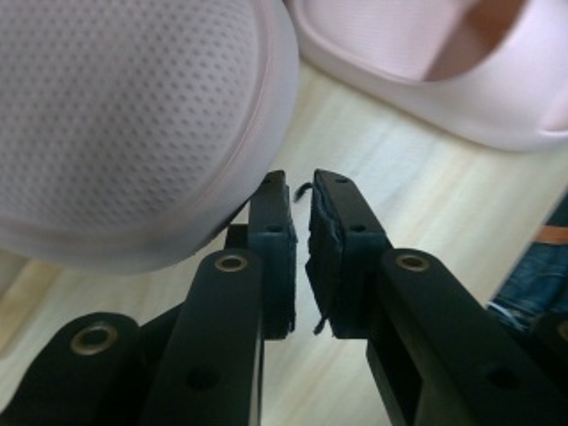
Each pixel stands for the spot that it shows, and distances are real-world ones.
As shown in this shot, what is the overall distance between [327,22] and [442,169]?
148 millimetres

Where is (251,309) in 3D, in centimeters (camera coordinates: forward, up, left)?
(6.7, -1.7, 0.6)

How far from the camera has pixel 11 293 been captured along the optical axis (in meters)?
0.270

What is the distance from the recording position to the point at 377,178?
312mm

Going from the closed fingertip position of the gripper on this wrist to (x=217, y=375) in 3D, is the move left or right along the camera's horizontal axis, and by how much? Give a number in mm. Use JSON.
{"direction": "left", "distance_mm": 16}

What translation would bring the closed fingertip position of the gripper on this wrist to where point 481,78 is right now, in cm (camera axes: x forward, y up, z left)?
(14.0, 8.9, -12.1)

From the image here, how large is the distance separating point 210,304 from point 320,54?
0.257 meters

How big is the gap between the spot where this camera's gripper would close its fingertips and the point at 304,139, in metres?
0.201

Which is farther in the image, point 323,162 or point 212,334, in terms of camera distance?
point 323,162

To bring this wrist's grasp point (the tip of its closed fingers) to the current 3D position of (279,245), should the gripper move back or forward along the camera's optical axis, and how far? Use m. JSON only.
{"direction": "back", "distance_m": 0.023}

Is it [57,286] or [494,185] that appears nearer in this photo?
[57,286]

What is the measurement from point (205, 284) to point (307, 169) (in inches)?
9.39

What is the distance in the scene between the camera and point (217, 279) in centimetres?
7.5

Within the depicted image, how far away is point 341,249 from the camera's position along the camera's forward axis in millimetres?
90

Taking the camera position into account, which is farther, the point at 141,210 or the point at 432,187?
the point at 432,187

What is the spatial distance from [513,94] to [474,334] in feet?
0.845

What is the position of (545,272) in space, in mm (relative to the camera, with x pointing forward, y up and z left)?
(368, -56, -247)

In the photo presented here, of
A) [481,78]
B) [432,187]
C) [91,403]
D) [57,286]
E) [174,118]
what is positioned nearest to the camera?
[91,403]

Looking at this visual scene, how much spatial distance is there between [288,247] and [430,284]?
3.1 centimetres

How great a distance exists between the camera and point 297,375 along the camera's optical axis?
0.308 m

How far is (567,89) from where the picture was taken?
0.304 metres

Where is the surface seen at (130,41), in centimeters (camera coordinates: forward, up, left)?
(11.3, 5.1, 4.6)

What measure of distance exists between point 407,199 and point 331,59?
0.126 metres

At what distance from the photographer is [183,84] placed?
0.361 feet

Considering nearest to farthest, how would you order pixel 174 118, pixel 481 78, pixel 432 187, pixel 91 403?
pixel 91 403 → pixel 174 118 → pixel 481 78 → pixel 432 187

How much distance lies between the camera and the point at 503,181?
327mm

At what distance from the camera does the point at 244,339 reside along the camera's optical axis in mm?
60
